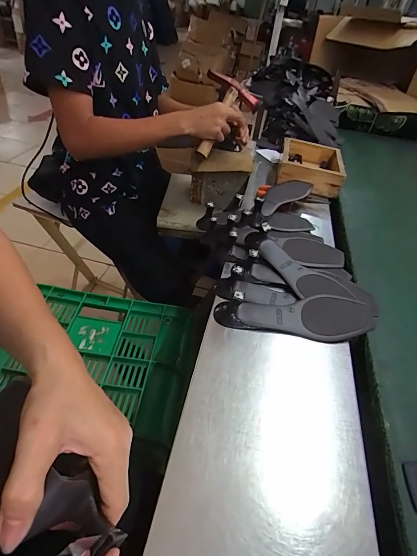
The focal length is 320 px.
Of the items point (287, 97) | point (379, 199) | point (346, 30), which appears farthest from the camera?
point (346, 30)

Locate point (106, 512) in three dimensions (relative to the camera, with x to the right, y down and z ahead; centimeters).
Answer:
(-7.4, 16.9, 23.1)

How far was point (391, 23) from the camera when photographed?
158.2cm

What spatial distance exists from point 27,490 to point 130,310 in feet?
1.814

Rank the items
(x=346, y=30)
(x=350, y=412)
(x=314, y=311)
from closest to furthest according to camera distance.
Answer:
1. (x=350, y=412)
2. (x=314, y=311)
3. (x=346, y=30)

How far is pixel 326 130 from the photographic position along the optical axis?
1166mm

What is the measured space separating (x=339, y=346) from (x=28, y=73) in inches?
30.02

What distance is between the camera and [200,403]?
36.1cm

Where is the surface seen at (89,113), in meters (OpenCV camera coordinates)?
(-0.259, -0.358, 0.699)

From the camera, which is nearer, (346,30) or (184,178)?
(184,178)

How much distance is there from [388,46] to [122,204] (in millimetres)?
1644

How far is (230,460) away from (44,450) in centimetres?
18.4

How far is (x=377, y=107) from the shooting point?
1.478 m

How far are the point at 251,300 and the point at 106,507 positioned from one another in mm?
311

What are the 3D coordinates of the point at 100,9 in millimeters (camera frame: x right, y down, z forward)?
(-228, -569, 682)

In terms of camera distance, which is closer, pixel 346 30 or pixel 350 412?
pixel 350 412

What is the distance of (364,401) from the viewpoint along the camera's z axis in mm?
415

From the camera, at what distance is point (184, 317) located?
733mm

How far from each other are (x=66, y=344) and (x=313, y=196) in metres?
0.640

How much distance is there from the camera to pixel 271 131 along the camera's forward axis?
1.044m

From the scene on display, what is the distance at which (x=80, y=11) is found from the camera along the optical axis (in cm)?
64.6

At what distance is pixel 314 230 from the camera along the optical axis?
2.105ft

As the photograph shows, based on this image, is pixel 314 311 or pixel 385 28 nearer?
pixel 314 311
